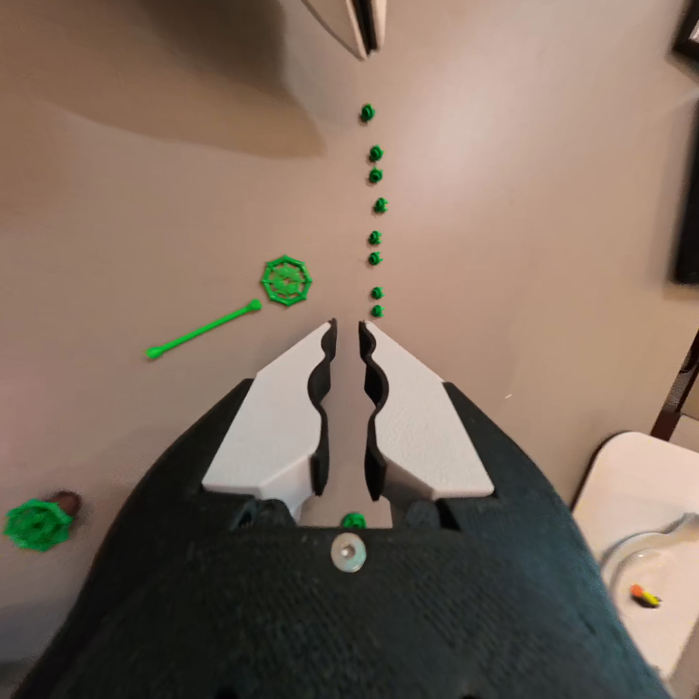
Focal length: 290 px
- How far away from the viewer does the grey table at <510, 189> sit in centimetres?
- Roughly 18.9cm
- How far away from the viewer does the point at <236, 304> sit in centimetres?
- Roughly 17.4cm
- How far away from the viewer does the point at <664, 264> sit in centimetres?
- Roughly 21.3cm
